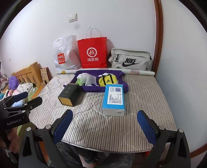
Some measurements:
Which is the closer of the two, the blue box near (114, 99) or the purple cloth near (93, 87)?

the blue box

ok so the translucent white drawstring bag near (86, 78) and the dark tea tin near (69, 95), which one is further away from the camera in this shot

the translucent white drawstring bag

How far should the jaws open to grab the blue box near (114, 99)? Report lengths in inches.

3.6 inches

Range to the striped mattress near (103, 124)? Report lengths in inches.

12.2 inches

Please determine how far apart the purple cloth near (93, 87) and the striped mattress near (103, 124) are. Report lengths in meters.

0.214 meters

